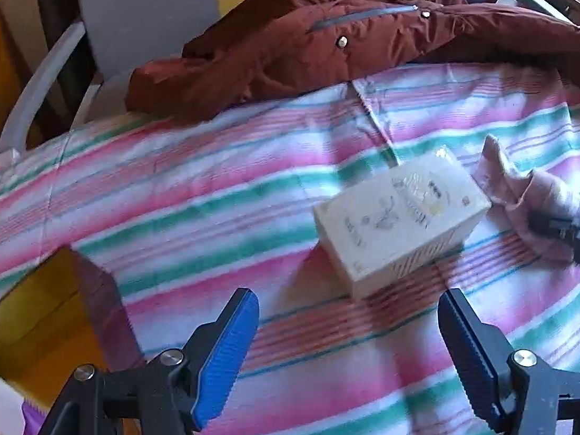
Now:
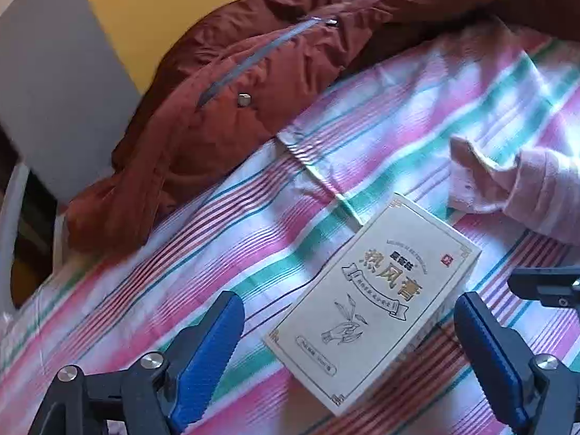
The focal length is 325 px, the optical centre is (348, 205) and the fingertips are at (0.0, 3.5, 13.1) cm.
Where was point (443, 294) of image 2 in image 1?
[456, 222]
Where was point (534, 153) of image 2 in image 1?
[545, 175]
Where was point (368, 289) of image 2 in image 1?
[406, 198]
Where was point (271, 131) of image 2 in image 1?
[350, 76]
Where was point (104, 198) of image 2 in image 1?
[190, 69]
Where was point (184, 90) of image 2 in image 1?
[301, 14]
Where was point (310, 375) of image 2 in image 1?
[342, 244]
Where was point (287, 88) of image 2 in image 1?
[377, 49]
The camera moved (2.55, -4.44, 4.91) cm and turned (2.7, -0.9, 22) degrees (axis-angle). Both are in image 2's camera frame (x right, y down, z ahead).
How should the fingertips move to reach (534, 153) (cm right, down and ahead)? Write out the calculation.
In image 1: (545, 175)
Lens distortion: too large to triangulate
Depth by eye ~ 17.7 cm
Right of the camera ~ 11.6 cm
Down from the camera ~ -3.3 cm
Offset = (right, down, depth) - fingertips = (11.6, -3.3, 17.7) - (0.0, 3.5, 13.1) = (11.6, -6.8, 4.6) cm
If I closed now, would that point be between the fingertips? no
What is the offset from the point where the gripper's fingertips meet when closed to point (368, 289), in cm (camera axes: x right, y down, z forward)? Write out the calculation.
In image 1: (406, 198)
Lens distortion: small
With the camera's turn undone = (406, 198) rotated by (-2.7, 0.9, -22) degrees = (407, 191)
Shift in y = 191 - 289 = -98 px
Pixels from centre = 191 - 205 = -14 px
Depth = (focal length * move down - pixels from centre * move ahead) / shift = (325 * (-4.44) - (-14) * 4.91) / (-98) = (-1443 - (-68.74)) / (-98) = -1374.26 / (-98) = 14.0 cm
Right of the camera = (x - centre x) * depth / focal length = (368 - 348) * 14.0 / 325 = 0.9 cm
Down from the camera = (y - centre y) * depth / focal length = (289 - 205) * 14.0 / 325 = 3.6 cm
Offset = (right, down, depth) - fingertips = (0.9, 3.6, 14.0) - (0.0, 3.5, 13.1) = (0.9, 0.1, 0.9) cm
If I closed now, would that point be between the fingertips? maybe
